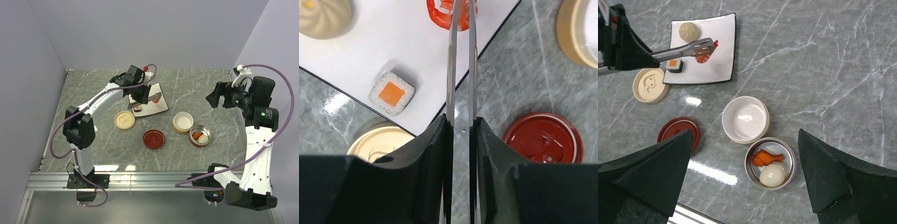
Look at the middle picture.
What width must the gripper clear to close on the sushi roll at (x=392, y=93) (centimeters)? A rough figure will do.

Approx. 4 centimeters.

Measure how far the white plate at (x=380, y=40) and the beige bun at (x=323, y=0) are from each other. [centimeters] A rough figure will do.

Approx. 6 centimeters.

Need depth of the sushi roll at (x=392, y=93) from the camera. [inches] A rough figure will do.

Approx. 9 inches.

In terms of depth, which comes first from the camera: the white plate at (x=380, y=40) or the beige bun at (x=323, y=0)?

The beige bun.

